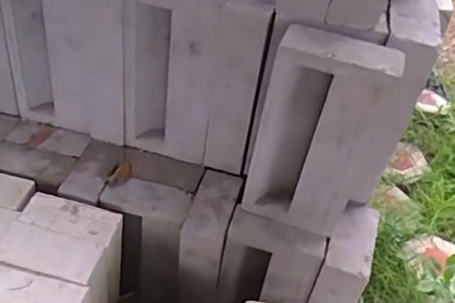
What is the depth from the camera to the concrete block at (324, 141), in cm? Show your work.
Edge pixels: (347, 36), (295, 226)
Real size across the line of sight ≈ 37.7 cm
Size in the image = √((347 − 295)² + (226 − 36)²) = 197 px
Focal length ≈ 510 px
Depth = focal length × real size / size in the image = 510 × 37.7 / 197 = 97.6 cm
